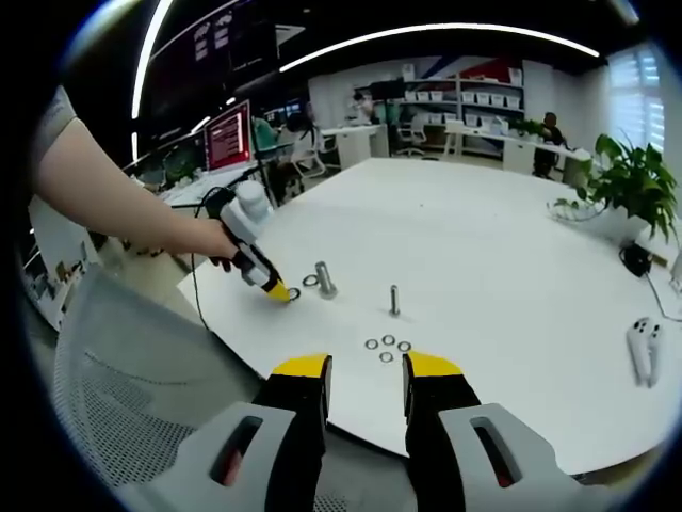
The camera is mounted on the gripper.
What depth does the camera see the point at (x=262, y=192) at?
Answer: Around 0.29 meters
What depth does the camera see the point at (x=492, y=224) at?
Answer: Around 0.52 meters
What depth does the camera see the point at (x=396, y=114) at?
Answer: Around 3.67 meters
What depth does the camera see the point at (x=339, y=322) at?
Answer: Around 0.34 meters
